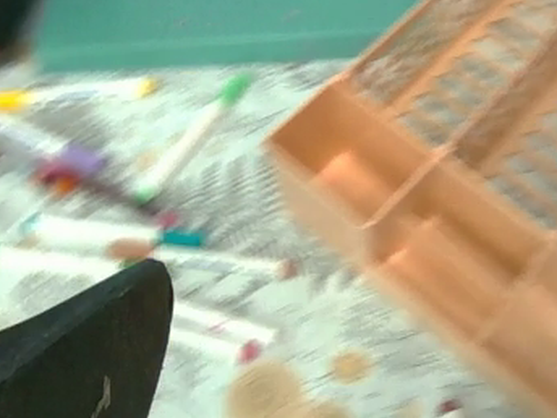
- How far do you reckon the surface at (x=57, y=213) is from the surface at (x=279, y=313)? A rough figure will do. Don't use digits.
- Seventeen centimetres
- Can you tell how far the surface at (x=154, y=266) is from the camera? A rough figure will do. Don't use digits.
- Fourteen centimetres
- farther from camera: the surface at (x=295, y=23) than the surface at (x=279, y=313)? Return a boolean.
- True
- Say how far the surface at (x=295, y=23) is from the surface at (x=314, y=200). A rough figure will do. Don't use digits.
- Nineteen centimetres
